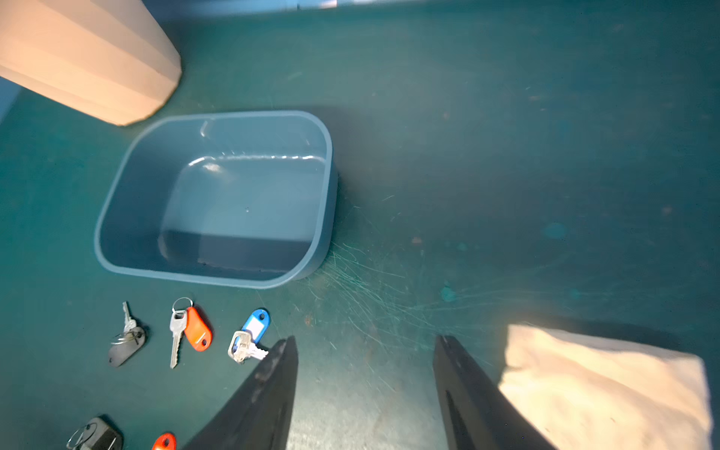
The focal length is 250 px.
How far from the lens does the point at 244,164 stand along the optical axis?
33.7 cm

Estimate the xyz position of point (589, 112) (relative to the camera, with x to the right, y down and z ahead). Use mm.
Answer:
(261, -110, 285)

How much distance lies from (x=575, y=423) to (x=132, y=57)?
1.954 feet

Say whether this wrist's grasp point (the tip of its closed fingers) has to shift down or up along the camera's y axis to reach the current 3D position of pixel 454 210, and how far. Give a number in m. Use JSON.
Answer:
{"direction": "up", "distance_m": 0.058}

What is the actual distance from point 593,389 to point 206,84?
0.58 m

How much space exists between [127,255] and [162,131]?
14.0cm

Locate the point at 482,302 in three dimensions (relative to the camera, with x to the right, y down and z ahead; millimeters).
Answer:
(119, 77, 241)

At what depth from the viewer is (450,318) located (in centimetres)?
24.1

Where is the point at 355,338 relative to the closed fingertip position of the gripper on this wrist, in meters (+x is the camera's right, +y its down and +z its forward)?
(-0.008, 0.061, 0.155)

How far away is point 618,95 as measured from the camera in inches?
11.24

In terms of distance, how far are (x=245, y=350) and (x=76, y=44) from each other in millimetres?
370

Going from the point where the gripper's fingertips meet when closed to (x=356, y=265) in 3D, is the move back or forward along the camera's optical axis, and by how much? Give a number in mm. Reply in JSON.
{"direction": "forward", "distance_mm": 177}

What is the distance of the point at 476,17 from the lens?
35.5 centimetres

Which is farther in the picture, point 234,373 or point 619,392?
point 234,373

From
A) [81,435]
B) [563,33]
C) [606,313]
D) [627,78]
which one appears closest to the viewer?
[606,313]

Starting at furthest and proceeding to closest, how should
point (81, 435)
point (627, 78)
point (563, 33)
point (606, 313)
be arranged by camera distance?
point (563, 33) → point (627, 78) → point (81, 435) → point (606, 313)

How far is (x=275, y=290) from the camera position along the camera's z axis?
0.914 ft

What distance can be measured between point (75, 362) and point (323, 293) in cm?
30.3

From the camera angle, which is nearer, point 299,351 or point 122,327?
point 299,351

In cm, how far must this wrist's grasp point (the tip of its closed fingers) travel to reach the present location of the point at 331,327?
17.4

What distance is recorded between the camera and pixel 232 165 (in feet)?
1.11

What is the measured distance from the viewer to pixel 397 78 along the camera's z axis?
1.128 ft

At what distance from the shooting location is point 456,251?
10.23 inches

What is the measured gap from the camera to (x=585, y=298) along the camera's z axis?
230 millimetres

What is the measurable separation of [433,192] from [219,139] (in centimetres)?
26.6

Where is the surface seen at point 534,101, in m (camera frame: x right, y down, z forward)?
(0.209, -0.128, 0.300)
